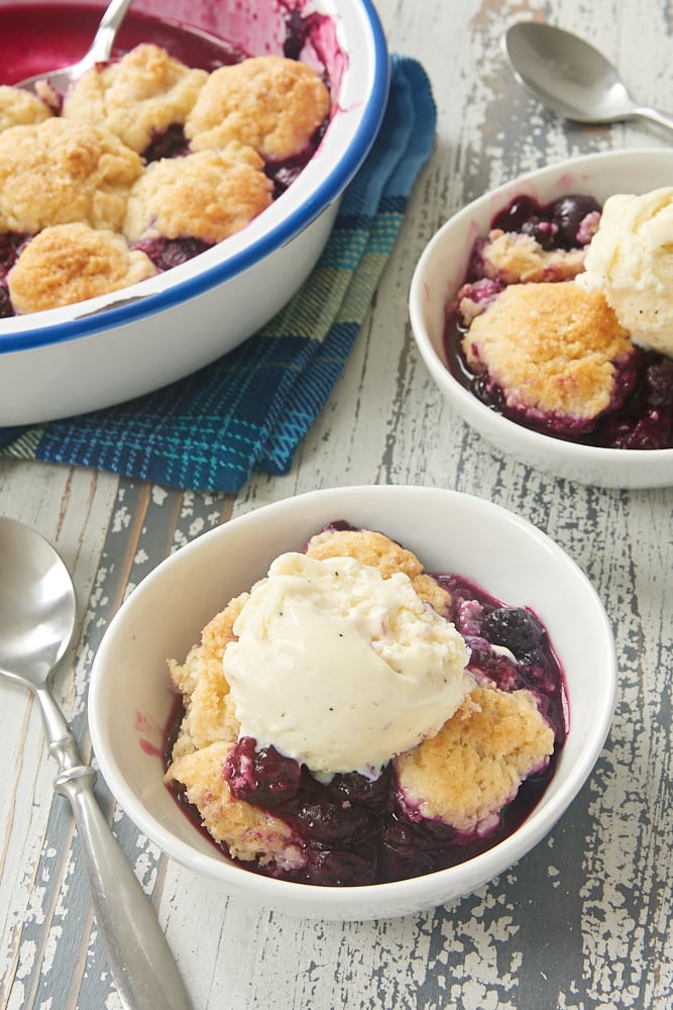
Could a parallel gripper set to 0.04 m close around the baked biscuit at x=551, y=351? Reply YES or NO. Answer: NO.
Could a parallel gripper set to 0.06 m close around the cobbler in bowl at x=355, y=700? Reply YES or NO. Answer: NO.
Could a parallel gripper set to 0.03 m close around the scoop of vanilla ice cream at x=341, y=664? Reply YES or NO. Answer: NO.
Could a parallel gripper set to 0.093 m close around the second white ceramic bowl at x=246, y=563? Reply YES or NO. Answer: NO.
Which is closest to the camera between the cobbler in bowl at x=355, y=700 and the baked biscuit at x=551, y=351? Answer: The cobbler in bowl is nearer.
